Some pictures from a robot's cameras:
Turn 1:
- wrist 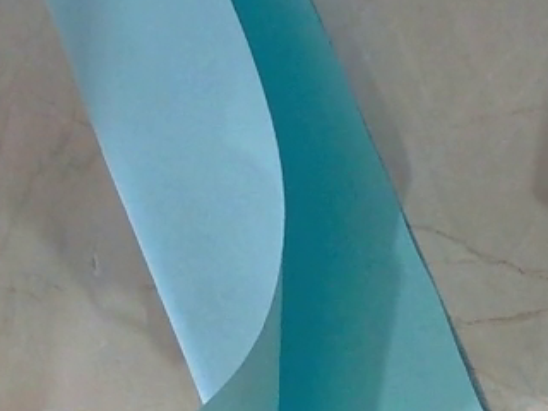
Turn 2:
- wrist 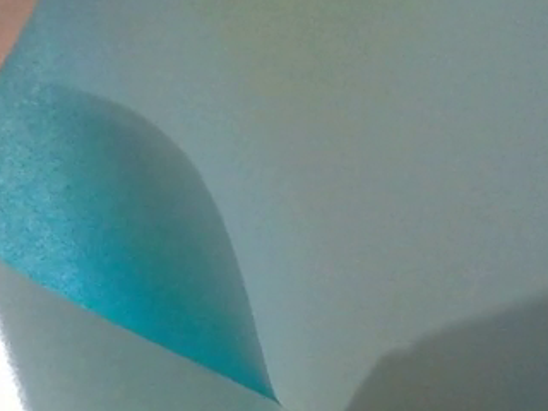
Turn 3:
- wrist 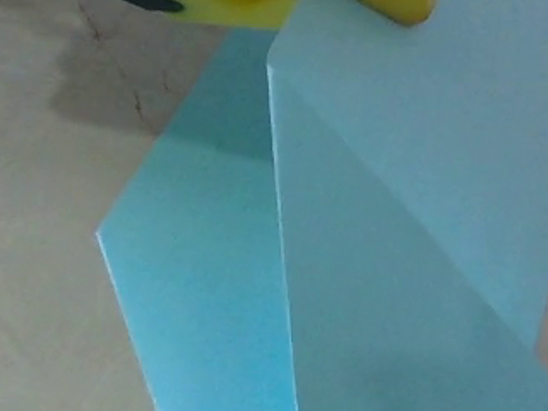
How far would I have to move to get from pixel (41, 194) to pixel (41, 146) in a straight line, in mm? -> 12mm
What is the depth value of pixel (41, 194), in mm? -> 147mm
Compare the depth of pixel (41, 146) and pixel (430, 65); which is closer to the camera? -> pixel (430, 65)
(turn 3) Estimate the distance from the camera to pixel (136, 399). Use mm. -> 131mm
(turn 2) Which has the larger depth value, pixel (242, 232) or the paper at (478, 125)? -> pixel (242, 232)
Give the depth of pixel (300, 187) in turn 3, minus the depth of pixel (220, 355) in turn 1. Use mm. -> -102mm
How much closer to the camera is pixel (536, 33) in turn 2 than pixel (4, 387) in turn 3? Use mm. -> 60mm
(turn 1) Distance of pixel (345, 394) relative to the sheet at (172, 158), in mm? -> 85mm
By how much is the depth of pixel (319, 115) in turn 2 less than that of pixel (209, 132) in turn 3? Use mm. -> 77mm
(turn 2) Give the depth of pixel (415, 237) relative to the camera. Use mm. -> 78mm
